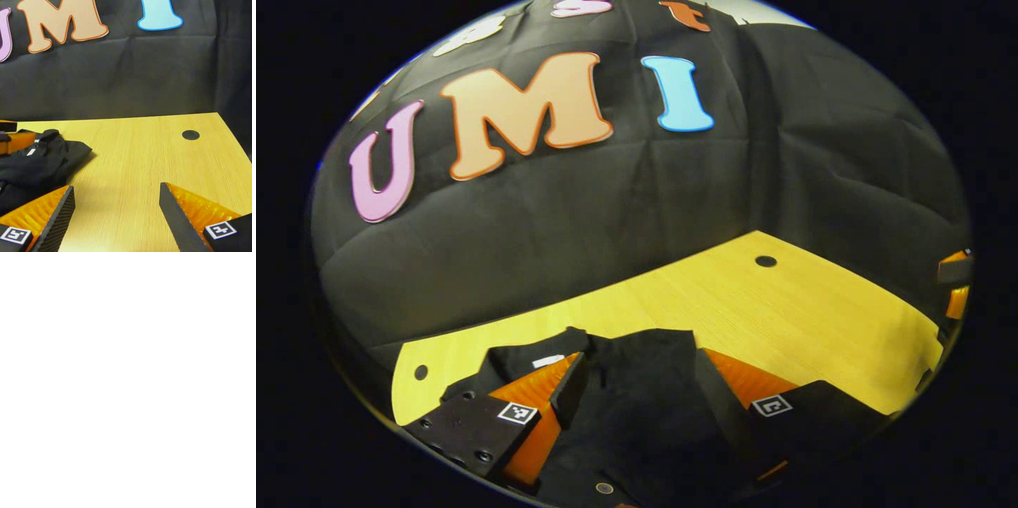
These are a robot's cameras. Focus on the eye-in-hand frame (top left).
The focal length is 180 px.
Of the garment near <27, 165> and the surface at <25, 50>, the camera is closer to the garment near <27, 165>.
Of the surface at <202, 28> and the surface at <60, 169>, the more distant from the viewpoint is the surface at <202, 28>.
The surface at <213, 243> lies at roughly 6.0 cm from the camera.
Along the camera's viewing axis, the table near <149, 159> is 45.4 cm out.
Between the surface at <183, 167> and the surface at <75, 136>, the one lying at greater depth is the surface at <75, 136>.
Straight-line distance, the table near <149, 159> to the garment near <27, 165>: 32.2 cm.
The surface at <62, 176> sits 39.9 cm from the camera.
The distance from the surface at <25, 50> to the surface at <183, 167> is 80.2 cm.
